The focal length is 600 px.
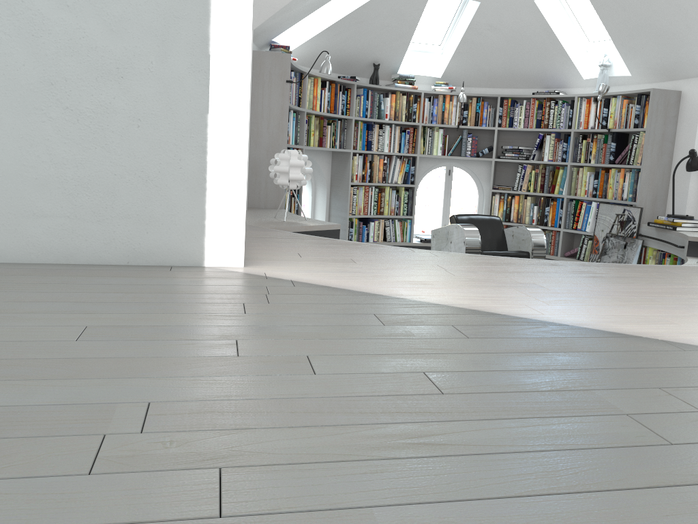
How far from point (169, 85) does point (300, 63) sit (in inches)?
176

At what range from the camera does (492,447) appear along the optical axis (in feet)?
3.47

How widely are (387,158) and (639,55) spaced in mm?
2919

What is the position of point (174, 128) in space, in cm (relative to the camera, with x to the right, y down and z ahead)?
(-70, -47, 244)

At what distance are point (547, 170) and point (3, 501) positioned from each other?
7.10 m

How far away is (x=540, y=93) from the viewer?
7.18 metres

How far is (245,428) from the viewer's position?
108 centimetres

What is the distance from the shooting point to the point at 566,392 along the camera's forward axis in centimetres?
134

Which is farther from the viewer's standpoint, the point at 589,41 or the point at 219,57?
the point at 589,41

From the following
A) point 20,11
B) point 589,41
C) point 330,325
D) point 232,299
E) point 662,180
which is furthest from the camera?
point 589,41

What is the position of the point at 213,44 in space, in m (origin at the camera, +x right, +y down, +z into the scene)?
(-0.54, -0.80, 2.43)

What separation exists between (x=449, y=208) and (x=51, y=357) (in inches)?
276

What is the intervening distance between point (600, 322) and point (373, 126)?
18.3 ft

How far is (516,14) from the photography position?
6542 millimetres

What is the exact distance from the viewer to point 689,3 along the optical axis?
510cm

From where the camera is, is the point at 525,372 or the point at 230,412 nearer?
the point at 230,412

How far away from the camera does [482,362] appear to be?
1.51 m

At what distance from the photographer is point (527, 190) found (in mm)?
7359

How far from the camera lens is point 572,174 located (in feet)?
23.0

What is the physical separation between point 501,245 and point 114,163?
13.7 feet

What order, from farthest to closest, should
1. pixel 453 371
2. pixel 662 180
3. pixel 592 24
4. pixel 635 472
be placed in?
pixel 592 24 > pixel 662 180 > pixel 453 371 > pixel 635 472

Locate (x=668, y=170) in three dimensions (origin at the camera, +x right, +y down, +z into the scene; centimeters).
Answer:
(330, -76, 625)

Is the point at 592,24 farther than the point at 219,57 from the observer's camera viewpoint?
Yes
